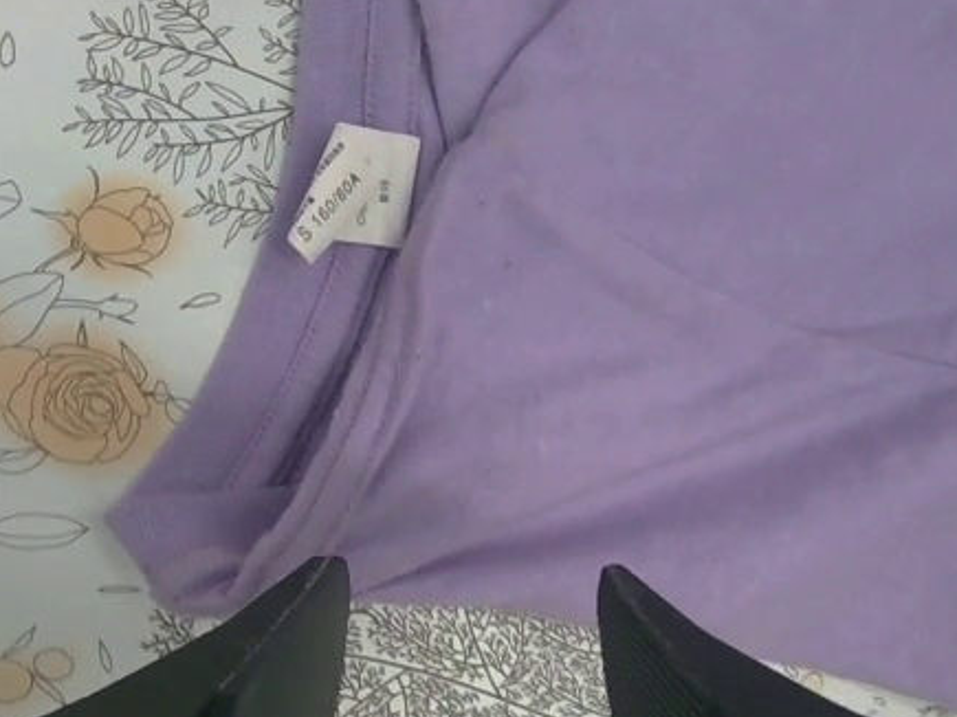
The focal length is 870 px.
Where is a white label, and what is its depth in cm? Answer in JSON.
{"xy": [361, 192], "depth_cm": 19.2}
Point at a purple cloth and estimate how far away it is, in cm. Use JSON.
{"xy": [782, 304], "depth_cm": 22.3}
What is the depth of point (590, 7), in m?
0.196
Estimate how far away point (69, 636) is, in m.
0.198
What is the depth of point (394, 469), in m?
0.199
